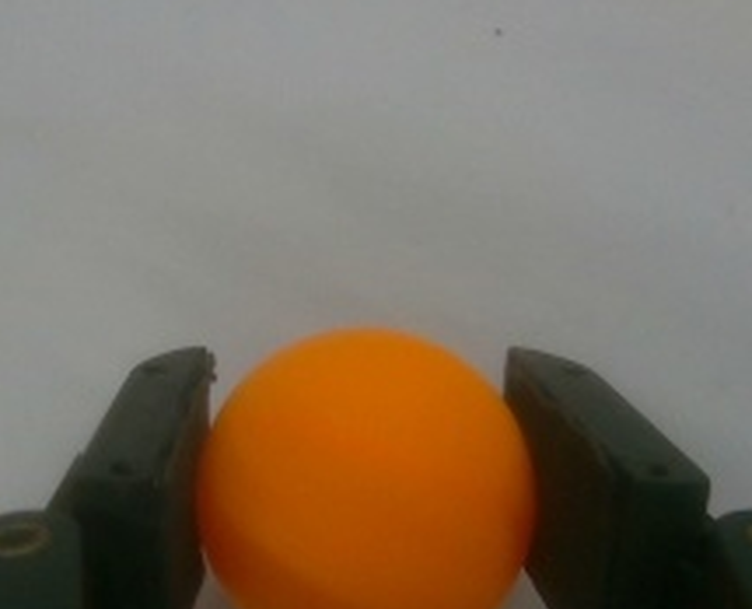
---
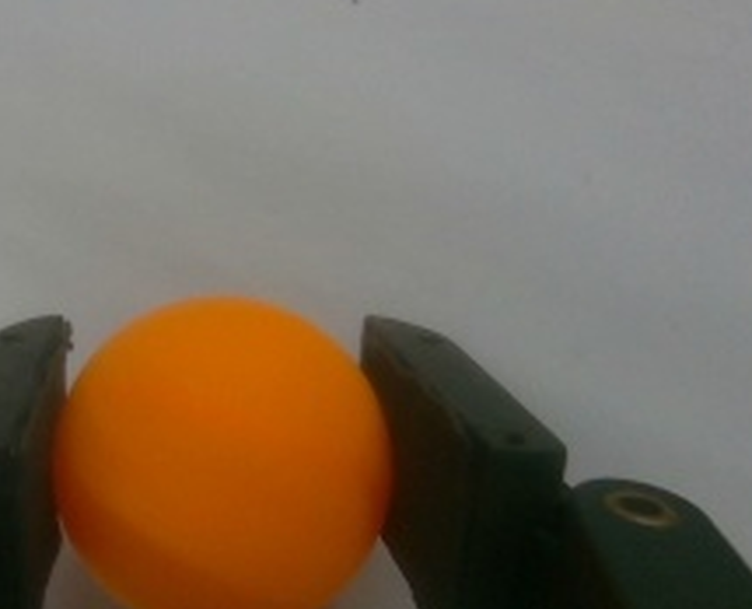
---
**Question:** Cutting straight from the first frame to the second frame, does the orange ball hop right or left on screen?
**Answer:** left

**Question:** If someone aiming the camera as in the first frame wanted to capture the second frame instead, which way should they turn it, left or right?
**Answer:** right

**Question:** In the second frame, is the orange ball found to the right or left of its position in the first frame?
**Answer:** left

